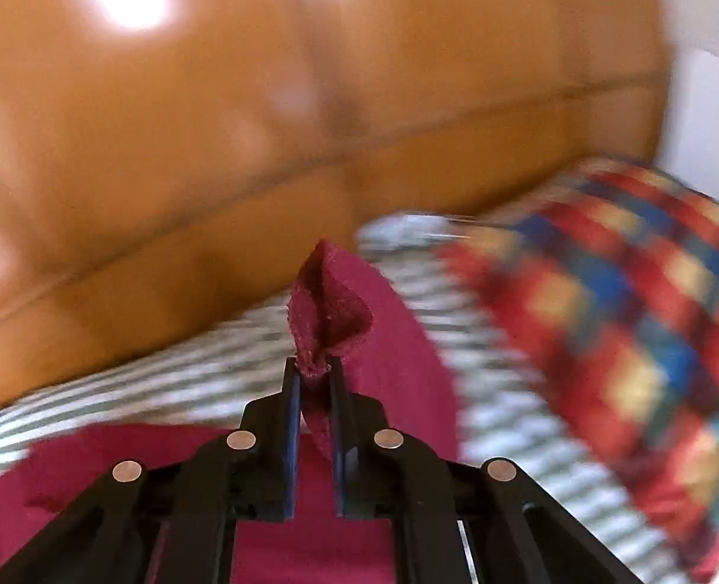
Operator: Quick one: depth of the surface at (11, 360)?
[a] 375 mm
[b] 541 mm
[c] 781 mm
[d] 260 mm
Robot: a
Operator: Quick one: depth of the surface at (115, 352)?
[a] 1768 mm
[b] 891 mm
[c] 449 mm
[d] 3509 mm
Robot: c
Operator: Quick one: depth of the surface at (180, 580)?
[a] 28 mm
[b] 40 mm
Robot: b
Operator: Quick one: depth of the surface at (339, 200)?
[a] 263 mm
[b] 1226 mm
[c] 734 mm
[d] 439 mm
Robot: d
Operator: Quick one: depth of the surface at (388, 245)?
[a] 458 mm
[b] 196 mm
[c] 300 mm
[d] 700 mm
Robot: a
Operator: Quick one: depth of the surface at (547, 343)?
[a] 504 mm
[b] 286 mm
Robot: b
